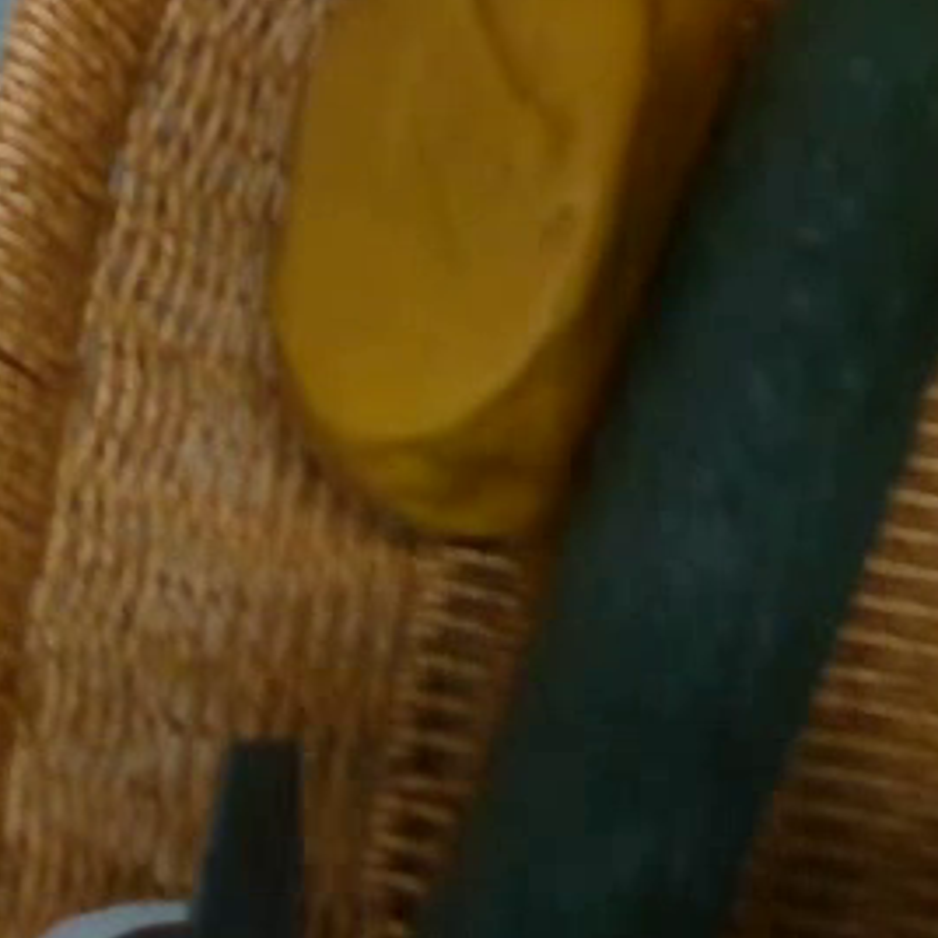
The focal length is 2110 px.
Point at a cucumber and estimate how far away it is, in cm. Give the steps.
Location: (848, 208)
Endpoints: (646, 324), (916, 430)
Span in pixels = sqrt((916 - 646)**2 + (430 - 324)**2) = 290 px
Actual span ~ 3.7 cm
Depth = focal length * actual span / span in pixels = 2110 * 3.7 / 290 = 26.9 cm
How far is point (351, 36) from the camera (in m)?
0.281
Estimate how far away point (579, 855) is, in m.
0.254
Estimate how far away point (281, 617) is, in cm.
32.2
